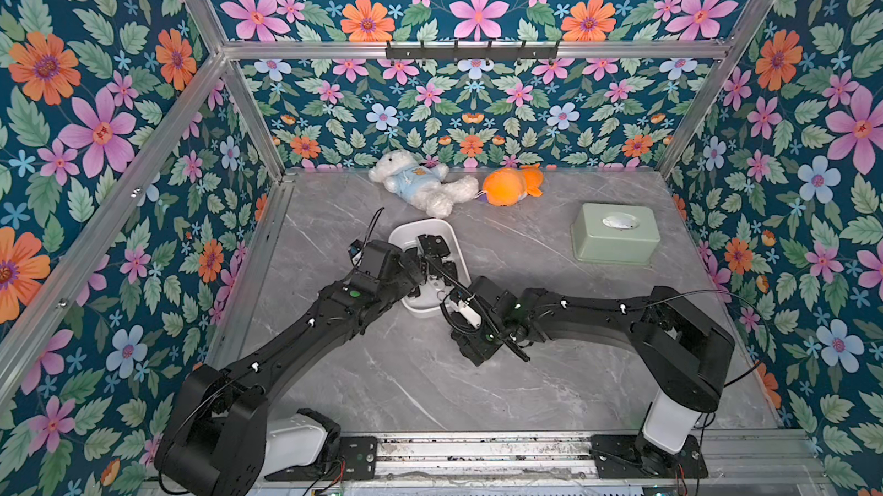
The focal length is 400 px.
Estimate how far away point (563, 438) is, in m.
0.78
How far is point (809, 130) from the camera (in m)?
0.77
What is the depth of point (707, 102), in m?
1.04
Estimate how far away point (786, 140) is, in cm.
81.6
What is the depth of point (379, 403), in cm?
81.9
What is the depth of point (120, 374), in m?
0.70
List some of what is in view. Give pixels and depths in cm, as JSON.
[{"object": "black flip key", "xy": [432, 247], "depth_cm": 101.4}, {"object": "white plush bear", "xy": [428, 189], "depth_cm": 105.3}, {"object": "green tissue box", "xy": [627, 234], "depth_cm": 97.1}, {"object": "orange plush fish", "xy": [503, 186], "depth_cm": 109.1}]
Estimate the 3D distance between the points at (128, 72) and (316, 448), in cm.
71.2
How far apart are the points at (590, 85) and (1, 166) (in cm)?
110.9
